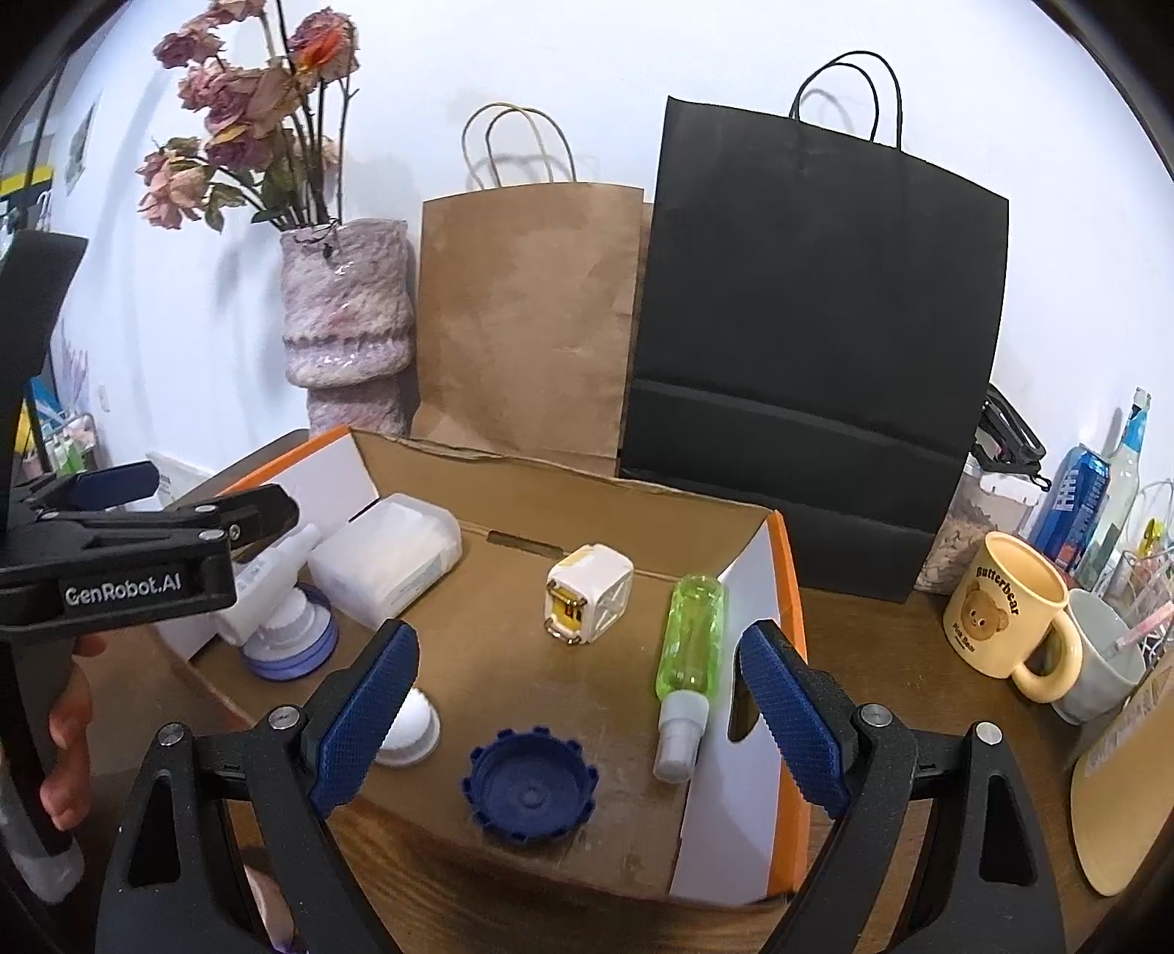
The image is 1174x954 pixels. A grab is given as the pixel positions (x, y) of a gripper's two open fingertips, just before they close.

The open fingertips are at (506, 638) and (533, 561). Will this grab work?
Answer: No

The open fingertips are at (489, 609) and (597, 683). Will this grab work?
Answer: No

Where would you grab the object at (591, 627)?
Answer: [[522, 612], [649, 600]]

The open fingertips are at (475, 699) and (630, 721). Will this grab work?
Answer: No

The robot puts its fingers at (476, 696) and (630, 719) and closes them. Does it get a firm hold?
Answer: No

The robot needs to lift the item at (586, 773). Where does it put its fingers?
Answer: [[442, 786], [620, 790]]

